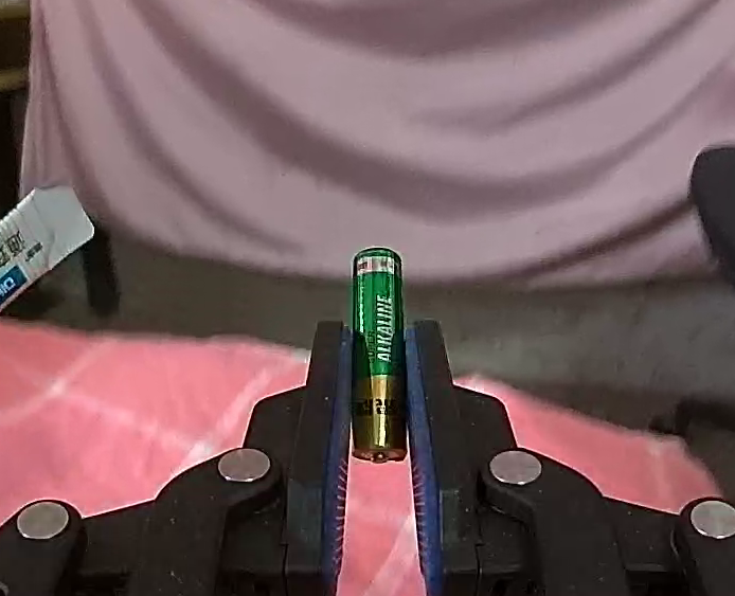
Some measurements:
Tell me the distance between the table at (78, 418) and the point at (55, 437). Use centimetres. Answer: Straight line: 1.8cm.
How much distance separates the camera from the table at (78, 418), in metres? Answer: Estimated at 0.303m.
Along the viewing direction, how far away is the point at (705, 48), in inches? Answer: The point at (705, 48) sits about 30.8in away.
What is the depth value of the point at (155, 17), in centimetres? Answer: It's about 99.0cm away.
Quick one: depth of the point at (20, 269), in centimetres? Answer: Around 16.6cm.
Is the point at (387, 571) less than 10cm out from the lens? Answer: no
